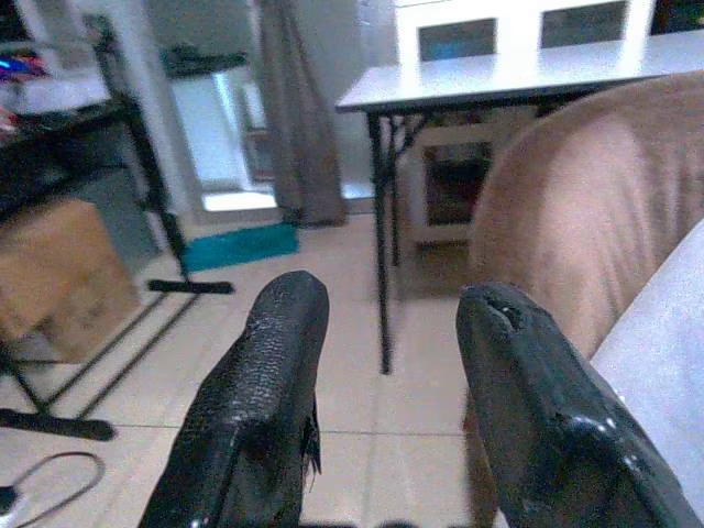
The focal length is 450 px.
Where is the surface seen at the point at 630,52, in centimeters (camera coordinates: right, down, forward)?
(58.9, -45.4, 97.0)

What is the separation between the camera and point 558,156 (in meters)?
0.611

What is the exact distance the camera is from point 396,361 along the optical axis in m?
1.207

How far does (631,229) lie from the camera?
2.051 ft

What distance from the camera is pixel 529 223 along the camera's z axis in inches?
22.14

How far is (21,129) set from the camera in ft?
3.834

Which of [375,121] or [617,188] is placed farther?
[375,121]

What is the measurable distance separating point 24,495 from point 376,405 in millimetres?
767

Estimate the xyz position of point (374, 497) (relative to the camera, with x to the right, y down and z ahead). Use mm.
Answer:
(34, 469, 897)

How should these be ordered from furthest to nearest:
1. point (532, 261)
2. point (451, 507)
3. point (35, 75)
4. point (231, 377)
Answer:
1. point (35, 75)
2. point (451, 507)
3. point (532, 261)
4. point (231, 377)

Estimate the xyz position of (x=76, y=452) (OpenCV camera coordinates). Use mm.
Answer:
(-659, 446, 1050)

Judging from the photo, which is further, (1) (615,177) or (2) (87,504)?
(2) (87,504)

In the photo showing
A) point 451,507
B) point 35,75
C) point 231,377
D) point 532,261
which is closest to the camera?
point 231,377

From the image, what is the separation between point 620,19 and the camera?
1.200 m

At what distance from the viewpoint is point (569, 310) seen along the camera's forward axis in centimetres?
57.4

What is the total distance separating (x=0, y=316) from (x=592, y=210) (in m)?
1.289

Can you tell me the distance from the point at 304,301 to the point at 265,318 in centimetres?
1.1

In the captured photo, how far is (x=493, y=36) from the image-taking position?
1256 millimetres

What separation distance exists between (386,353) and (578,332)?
0.603 meters

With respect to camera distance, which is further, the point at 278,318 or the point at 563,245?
the point at 563,245

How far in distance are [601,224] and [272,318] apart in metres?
0.628

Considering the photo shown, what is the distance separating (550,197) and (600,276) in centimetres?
13.3

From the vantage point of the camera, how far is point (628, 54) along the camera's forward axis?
94.5 cm
